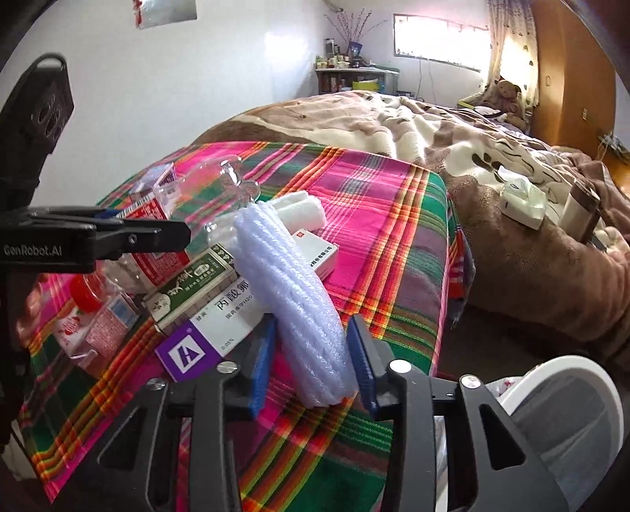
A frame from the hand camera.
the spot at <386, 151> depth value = 0.480 m
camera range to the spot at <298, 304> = 0.112 m
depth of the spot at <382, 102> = 1.022 m
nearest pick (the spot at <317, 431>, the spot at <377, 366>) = The spot at <377, 366>
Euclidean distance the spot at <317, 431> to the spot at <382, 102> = 1.347 m
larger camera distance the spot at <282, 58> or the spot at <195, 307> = The spot at <282, 58>
